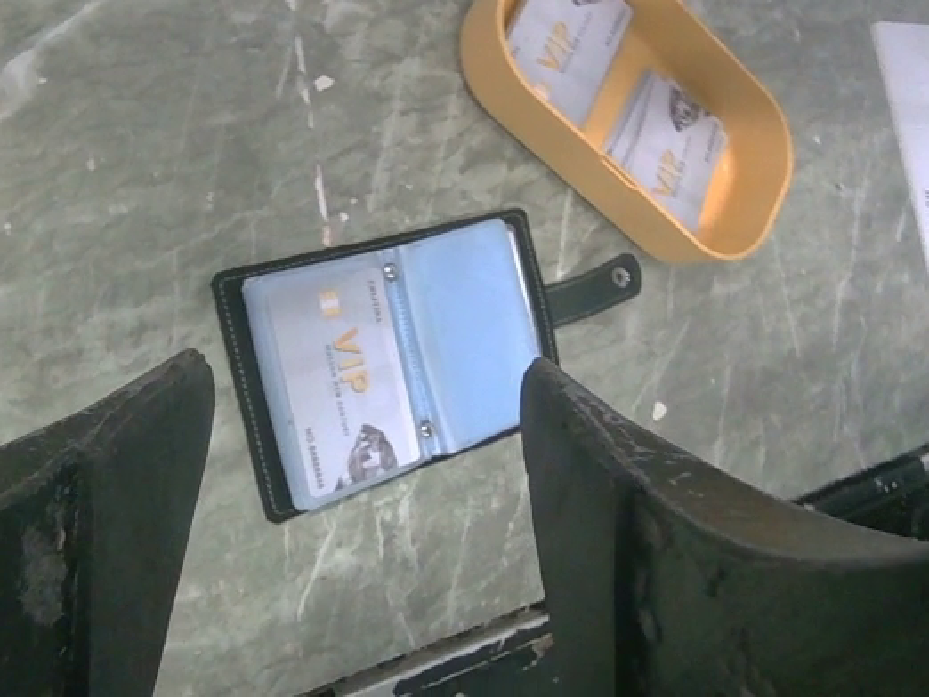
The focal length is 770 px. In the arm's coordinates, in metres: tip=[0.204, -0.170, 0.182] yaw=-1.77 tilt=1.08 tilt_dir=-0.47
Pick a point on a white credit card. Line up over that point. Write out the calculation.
White credit card: pixel (328, 313)
Where the gripper would land: (176, 367)
Gap right in the image ≈ 0.058 m
Gap up in the image ≈ 0.023 m
Image right, in the arm's axes = (cos(yaw), sin(yaw)) = (cos(-1.77), sin(-1.77)) = (-0.198, -0.980)
Image up, in the arm's axes = (-sin(yaw), cos(yaw)) = (0.980, -0.198)
Move = gap right × image right + gap up × image up = 0.058 × (-0.198, -0.980) + 0.023 × (0.980, -0.198) = (0.011, -0.061) m
Target = tip + move = (0.204, -0.170) + (0.011, -0.061) = (0.215, -0.231) m
Distance to move = √(0.011² + (-0.061)²) = 0.062 m
Lined up to begin with (within 0.02 m)? 0.062 ≥ 0.02, so no
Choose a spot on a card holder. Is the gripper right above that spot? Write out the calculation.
Card holder: pixel (385, 331)
Where the gripper would land: (176, 367)
Gap right in the image ≈ 0.084 m
Gap up in the image ≈ 0.017 m
Image right, in the arm's axes = (cos(yaw), sin(yaw)) = (cos(-1.77), sin(-1.77)) = (-0.198, -0.980)
Image up, in the arm's axes = (-sin(yaw), cos(yaw)) = (0.980, -0.198)
Move = gap right × image right + gap up × image up = 0.084 × (-0.198, -0.980) + 0.017 × (0.980, -0.198) = (0.000, -0.086) m
Target = tip + move = (0.204, -0.170) + (0.000, -0.086) = (0.204, -0.256) m
Distance to move = √(0.000² + (-0.086)²) = 0.086 m
Lined up (within 0.02 m)? 0.086 ≥ 0.02, so no
